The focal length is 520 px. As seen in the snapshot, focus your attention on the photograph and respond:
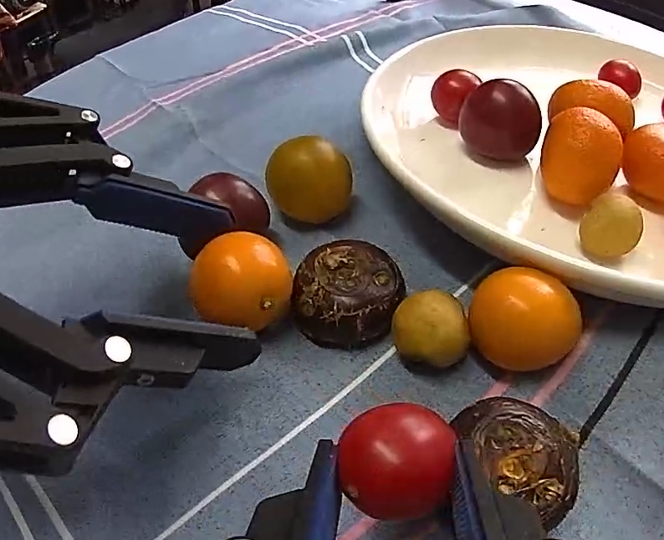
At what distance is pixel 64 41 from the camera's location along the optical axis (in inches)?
71.12

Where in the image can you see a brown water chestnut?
(520, 460)

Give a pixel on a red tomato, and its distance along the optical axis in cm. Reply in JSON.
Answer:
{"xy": [399, 460], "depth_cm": 10.5}

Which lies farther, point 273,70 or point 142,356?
point 273,70

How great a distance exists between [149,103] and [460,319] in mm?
296

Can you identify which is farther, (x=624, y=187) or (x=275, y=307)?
(x=624, y=187)

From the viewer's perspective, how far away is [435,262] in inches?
8.33

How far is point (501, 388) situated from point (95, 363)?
0.418 ft

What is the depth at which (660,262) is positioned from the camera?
186 millimetres

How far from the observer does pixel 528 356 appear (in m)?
0.154

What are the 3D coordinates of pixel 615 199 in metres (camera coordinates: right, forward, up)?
(0.111, 0.181, 0.031)

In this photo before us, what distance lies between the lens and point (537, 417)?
0.131 meters

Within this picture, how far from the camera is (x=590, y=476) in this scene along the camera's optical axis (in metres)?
0.137

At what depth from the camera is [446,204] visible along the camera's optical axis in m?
0.180

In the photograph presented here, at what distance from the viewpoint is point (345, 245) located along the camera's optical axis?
194mm

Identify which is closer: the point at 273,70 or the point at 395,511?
the point at 395,511

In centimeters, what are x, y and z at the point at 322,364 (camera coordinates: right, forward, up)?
(-0.4, 17.9, -3.3)

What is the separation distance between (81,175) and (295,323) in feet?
0.312

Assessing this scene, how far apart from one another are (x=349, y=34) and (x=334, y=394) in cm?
29.0
